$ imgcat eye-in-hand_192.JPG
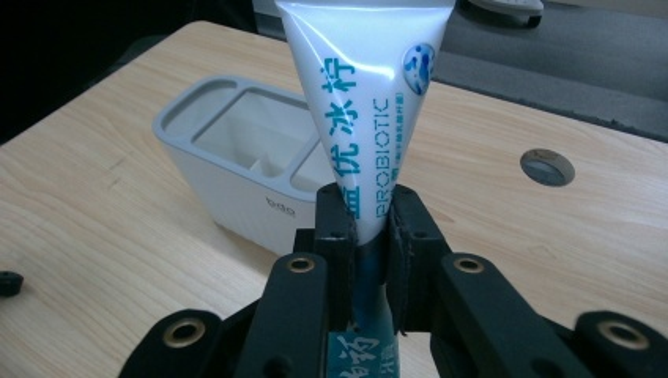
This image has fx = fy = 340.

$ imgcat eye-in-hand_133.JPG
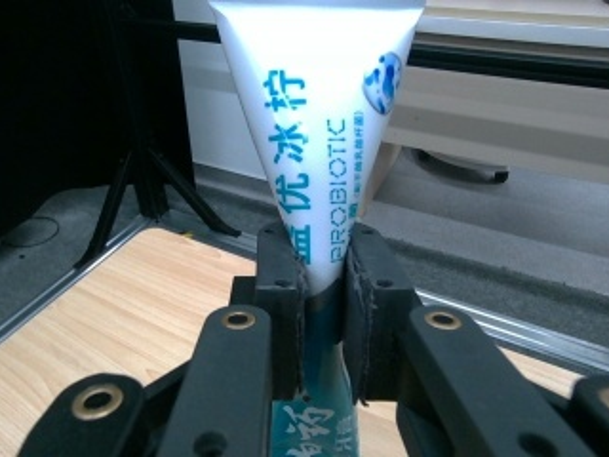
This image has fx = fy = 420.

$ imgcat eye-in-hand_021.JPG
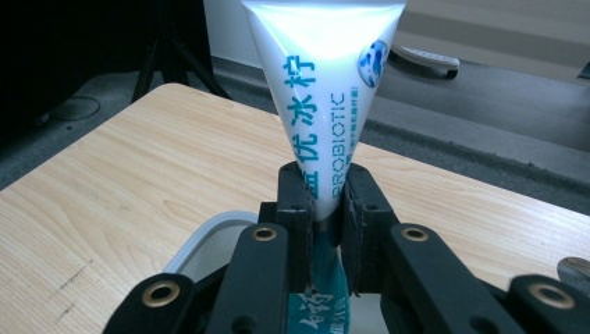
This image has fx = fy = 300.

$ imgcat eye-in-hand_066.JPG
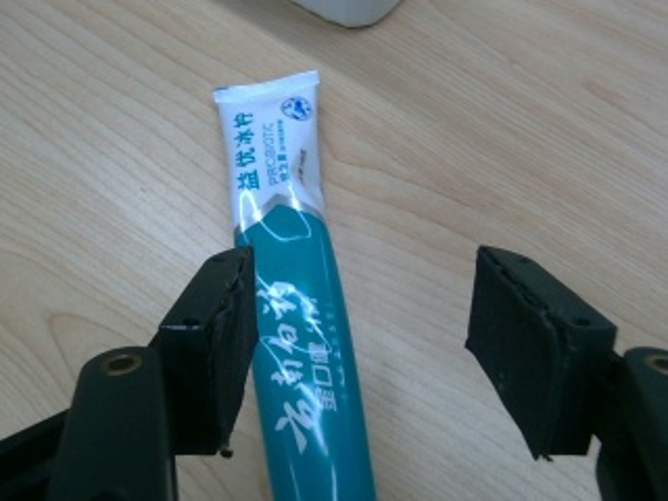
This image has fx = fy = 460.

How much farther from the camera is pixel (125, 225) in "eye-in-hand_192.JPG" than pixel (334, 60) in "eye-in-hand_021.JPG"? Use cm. 24.9 cm.
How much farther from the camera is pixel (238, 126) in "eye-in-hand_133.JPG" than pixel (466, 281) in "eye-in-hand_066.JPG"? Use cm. 135.2 cm.
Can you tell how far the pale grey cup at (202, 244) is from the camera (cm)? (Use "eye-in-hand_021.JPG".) 16.2 cm.
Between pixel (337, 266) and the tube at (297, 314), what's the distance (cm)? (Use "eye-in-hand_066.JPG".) 2.5 cm.
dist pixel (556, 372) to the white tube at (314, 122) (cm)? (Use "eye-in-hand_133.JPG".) 43.5 cm.
